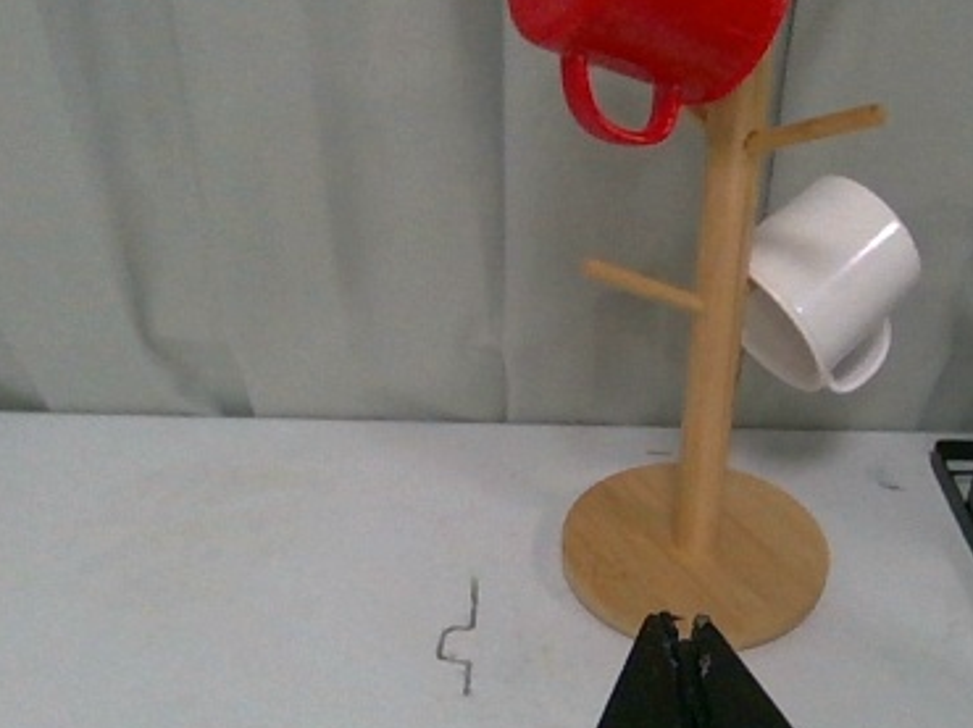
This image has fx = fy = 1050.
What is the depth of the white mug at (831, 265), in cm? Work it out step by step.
Real span ≈ 8.8 cm
Opposite edges: (786, 380), (863, 187)
Span in pixels = √((863 − 786)² + (380 − 187)²) = 208 px
Depth = focal length × real span / span in pixels = 1050 × 8.8 / 208 = 44.4 cm
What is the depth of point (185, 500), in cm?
53.9
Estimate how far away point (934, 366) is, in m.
0.558
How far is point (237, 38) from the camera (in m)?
0.448
